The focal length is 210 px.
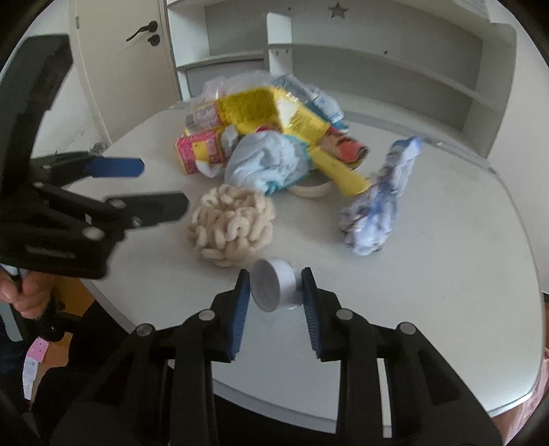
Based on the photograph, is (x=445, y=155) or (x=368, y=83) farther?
(x=368, y=83)

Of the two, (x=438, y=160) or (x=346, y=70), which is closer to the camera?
(x=438, y=160)

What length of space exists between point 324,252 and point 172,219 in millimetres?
107

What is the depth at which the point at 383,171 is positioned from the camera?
0.151 meters

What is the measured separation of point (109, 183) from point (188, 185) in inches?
5.95

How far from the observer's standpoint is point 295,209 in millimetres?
181

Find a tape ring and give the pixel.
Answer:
(312, 189)

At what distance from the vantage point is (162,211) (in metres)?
0.102

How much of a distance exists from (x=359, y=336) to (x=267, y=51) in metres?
0.443

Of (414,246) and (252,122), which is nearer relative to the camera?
(414,246)

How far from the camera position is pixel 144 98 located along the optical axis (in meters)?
0.672

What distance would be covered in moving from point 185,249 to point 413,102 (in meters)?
0.561

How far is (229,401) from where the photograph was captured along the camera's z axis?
0.088 meters

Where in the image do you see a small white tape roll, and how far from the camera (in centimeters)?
(275,288), 10.4 centimeters

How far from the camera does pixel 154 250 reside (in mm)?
158

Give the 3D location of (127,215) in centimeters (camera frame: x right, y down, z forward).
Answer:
(-6.9, -0.5, 8.0)

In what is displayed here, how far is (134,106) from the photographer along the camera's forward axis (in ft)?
2.365

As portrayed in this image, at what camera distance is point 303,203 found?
0.184 metres

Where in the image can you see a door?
(137,51)

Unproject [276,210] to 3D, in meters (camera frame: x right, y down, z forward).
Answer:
(0.001, -0.013, 0.181)
